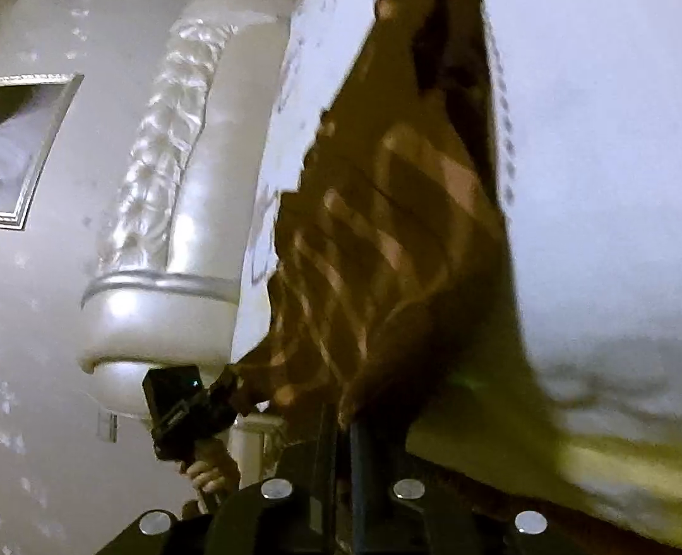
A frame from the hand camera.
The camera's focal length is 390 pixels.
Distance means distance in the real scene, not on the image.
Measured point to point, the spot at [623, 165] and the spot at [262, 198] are 1057 millimetres apart.
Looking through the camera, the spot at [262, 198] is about 1090 millimetres away.
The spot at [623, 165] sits 99 millimetres from the camera.
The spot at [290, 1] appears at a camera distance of 1550 millimetres.
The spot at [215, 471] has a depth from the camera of 424 millimetres.
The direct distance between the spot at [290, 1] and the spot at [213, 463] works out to 1944 millimetres.
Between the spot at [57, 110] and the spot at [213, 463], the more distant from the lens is the spot at [57, 110].
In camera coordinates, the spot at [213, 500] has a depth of 410 millimetres.
